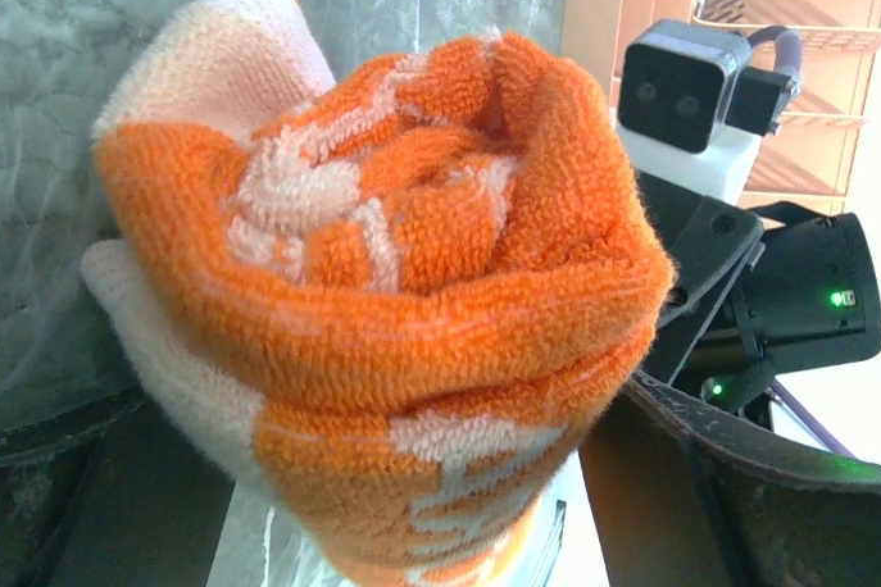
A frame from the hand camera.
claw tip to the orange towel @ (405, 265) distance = 2.9 inches.
